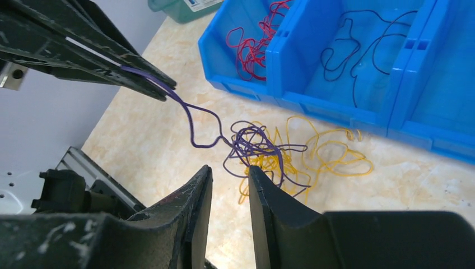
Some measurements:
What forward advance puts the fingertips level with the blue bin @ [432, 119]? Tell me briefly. Estimated 12.7 centimetres.
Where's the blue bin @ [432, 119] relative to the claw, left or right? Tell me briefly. Right, no doubt.
